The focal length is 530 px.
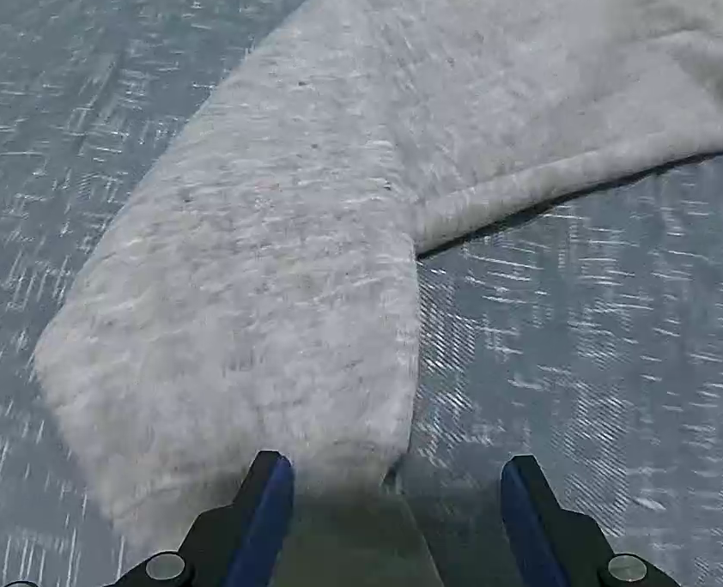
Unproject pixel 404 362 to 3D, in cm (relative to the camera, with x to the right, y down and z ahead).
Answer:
(1.1, 1.7, 13.1)

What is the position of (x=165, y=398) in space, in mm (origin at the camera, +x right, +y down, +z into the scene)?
(-47, 24, 117)

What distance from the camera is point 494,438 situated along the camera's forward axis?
146mm

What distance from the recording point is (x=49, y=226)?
164 mm

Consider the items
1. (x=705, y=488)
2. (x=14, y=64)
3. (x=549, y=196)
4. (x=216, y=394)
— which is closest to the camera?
(x=216, y=394)

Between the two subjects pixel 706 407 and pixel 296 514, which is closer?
pixel 296 514

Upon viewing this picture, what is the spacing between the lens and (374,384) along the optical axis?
127 millimetres

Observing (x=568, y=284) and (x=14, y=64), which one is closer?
(x=568, y=284)

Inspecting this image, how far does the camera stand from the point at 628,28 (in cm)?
22.1

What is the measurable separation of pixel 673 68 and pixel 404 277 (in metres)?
0.199

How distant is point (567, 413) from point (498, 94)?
121mm

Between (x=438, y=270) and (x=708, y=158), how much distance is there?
0.155 meters

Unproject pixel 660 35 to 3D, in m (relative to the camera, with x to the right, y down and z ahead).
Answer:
(0.154, -0.139, 0.221)

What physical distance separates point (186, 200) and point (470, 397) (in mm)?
98

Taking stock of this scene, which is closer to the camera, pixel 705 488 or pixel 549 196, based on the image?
pixel 705 488

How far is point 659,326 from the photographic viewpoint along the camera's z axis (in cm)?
16.7

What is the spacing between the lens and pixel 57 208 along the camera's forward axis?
6.60 inches

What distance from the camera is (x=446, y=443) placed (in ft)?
0.474

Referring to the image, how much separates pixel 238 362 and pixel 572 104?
16.3cm

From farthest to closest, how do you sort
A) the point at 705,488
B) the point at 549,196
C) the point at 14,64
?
the point at 14,64 > the point at 549,196 > the point at 705,488

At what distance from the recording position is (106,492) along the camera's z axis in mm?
111

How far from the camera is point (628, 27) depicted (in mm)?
221
